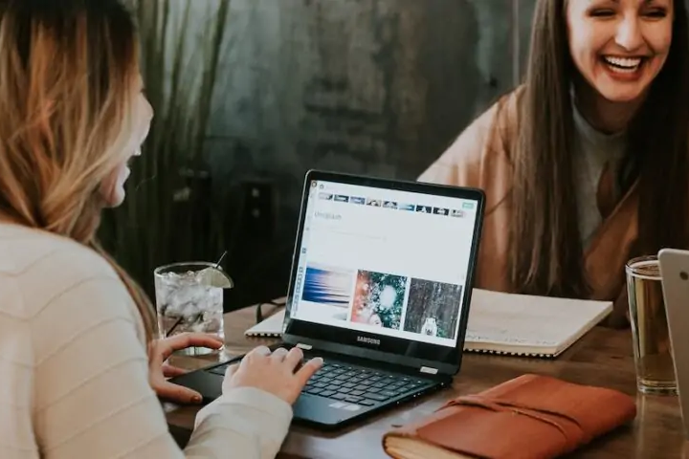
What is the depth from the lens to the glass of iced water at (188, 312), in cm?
190.9
